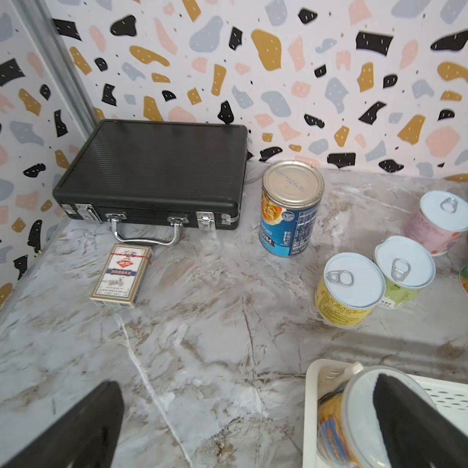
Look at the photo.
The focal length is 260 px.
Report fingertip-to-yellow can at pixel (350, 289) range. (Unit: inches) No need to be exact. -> 10
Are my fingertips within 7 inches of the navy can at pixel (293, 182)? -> No
